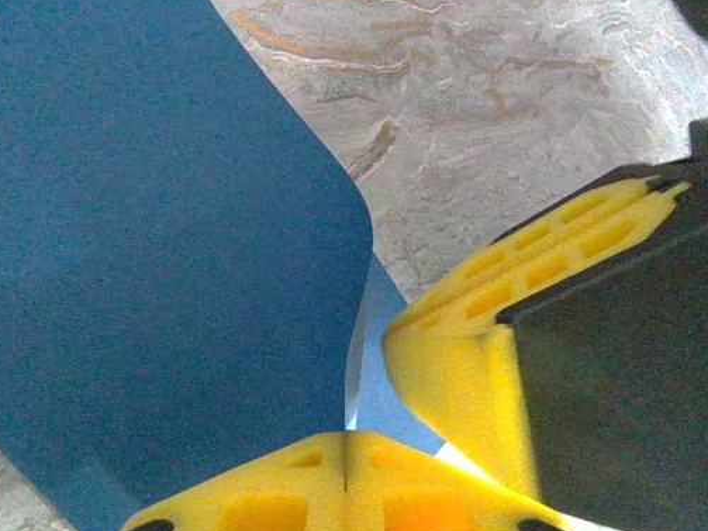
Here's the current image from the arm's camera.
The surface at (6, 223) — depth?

The depth is 10.8 cm.

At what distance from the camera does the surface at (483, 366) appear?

Somewhere near 9.3 cm.

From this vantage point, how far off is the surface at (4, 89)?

About 10.9 cm.

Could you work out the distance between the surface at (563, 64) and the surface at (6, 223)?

Best guess: 17.8 cm.

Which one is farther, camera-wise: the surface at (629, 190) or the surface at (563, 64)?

The surface at (563, 64) is the farther one.

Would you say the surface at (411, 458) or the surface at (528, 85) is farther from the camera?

The surface at (528, 85) is further away.

